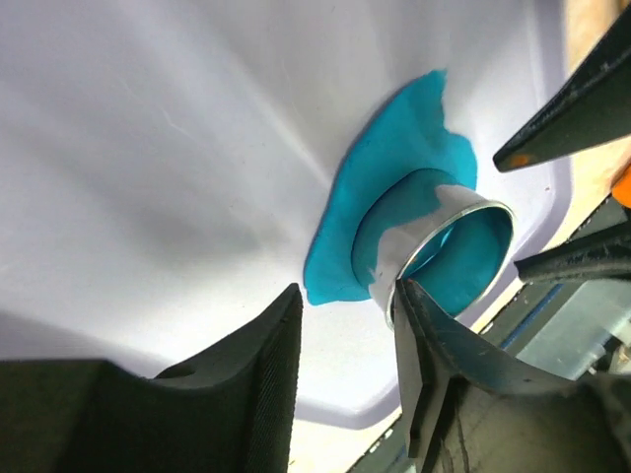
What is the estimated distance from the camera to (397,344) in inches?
5.58

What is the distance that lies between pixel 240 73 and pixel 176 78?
0.02m

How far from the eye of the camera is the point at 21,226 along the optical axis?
116 millimetres

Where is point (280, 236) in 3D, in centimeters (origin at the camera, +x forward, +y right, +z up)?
(16.7, -1.3, 0.0)

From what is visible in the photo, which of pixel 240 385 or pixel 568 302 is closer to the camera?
pixel 240 385

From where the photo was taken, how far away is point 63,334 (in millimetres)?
139

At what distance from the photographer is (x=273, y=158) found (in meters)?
0.14

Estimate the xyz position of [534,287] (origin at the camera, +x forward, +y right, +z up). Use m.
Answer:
(0.374, 0.202, -0.047)

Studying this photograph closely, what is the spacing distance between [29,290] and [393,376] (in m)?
0.24

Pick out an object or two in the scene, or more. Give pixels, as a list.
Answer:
- shiny metal ring cutter (441, 246)

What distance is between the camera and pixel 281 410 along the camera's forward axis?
97mm

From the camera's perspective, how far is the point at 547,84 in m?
0.21

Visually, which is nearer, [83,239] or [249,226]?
[83,239]

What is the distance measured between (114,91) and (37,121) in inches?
0.72

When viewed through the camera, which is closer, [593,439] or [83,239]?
[593,439]

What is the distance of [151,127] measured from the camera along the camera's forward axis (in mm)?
119

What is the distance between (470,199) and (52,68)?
5.47 inches

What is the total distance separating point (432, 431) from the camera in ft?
0.28
